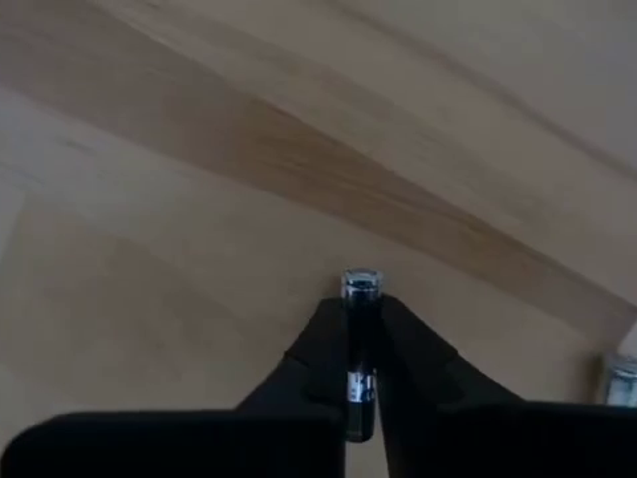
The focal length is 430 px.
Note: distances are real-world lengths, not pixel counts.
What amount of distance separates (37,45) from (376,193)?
0.079 meters

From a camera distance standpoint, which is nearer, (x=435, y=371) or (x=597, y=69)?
(x=435, y=371)

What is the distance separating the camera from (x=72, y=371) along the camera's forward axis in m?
0.104

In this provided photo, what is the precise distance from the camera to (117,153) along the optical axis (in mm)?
94

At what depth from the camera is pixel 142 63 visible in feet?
0.298

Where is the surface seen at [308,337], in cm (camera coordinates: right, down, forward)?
(-0.2, 1.8, 8.1)

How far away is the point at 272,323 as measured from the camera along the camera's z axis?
0.340ft

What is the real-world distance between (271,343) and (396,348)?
0.038 m

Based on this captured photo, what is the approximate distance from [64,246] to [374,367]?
0.248 ft

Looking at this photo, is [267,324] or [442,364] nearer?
[442,364]

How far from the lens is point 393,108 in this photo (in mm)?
95

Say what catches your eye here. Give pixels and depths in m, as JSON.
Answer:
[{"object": "slim battery", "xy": [358, 308], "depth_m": 0.100}]

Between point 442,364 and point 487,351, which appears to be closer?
point 442,364

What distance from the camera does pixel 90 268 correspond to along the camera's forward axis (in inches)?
3.91

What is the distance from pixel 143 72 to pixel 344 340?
0.069 metres

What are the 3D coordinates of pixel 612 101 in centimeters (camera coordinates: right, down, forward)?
(6.5, -3.0, 9.6)

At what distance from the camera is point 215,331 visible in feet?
0.339

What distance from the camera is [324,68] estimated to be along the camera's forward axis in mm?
92
